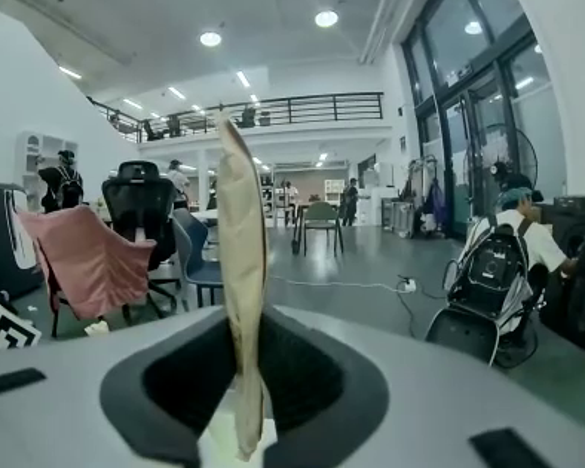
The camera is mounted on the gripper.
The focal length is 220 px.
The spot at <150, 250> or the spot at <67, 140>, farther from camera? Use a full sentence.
Ranking the spot at <150, 250> and the spot at <67, 140> by depth, the farther comes out as the spot at <67, 140>.
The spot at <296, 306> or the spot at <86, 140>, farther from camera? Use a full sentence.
Ranking the spot at <296, 306> and the spot at <86, 140> by depth, the farther comes out as the spot at <86, 140>.
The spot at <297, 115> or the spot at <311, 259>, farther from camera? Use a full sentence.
Ranking the spot at <297, 115> and the spot at <311, 259> by depth, the farther comes out as the spot at <297, 115>.
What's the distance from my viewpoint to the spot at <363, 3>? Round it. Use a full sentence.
The estimated depth of the spot at <363, 3> from the camera is 351 cm.
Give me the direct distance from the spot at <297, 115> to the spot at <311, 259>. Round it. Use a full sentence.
The spot at <297, 115> and the spot at <311, 259> are 438 cm apart.
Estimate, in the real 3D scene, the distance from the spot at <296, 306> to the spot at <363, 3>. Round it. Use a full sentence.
Between the spot at <296, 306> and the spot at <363, 3>, the distance is 621 cm.
